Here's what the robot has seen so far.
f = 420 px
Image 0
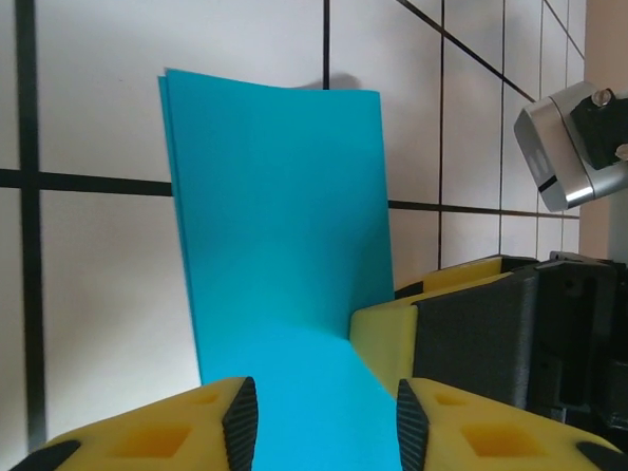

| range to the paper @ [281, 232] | 14.8 cm. |
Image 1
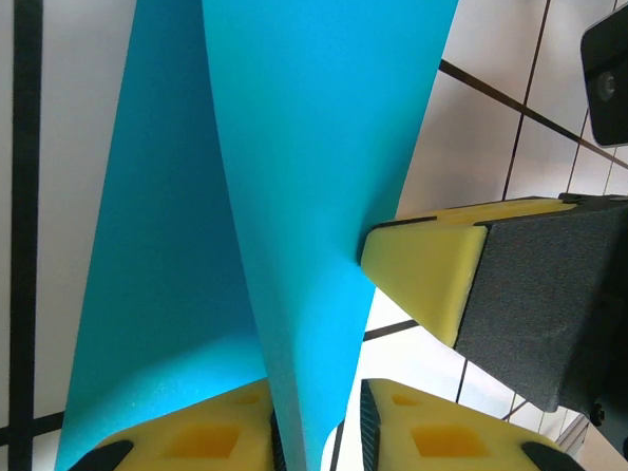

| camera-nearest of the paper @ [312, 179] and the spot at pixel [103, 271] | The spot at pixel [103, 271]. |
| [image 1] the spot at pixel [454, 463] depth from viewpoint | 5.8 cm. |
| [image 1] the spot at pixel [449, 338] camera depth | 11.0 cm. |
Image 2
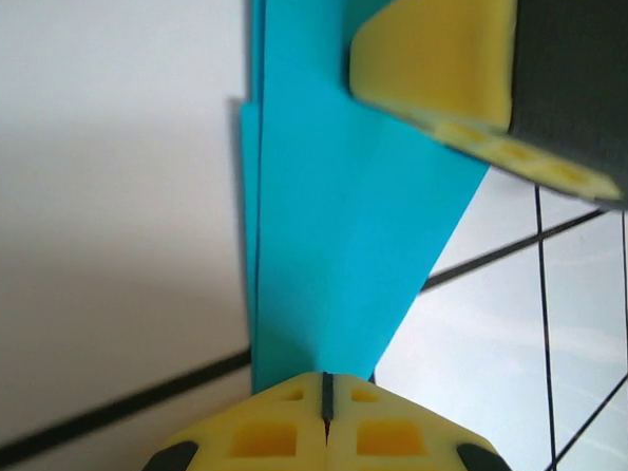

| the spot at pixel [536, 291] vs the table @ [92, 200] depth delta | 9.5 cm. |
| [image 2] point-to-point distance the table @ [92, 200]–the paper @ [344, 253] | 5.5 cm. |
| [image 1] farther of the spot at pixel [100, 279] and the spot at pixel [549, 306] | The spot at pixel [549, 306]. |
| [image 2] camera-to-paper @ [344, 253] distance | 10.0 cm. |
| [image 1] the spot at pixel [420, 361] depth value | 18.8 cm. |
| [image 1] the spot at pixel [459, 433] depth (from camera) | 7.0 cm. |
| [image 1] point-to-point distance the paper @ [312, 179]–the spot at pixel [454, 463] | 7.7 cm. |
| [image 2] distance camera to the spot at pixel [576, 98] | 7.1 cm. |
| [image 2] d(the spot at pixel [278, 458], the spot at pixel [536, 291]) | 14.0 cm. |
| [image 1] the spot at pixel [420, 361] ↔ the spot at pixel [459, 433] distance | 12.3 cm. |
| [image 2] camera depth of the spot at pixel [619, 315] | 22.3 cm. |
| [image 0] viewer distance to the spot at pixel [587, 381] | 12.2 cm. |
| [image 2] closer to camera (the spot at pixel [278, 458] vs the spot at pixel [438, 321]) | The spot at pixel [278, 458]. |
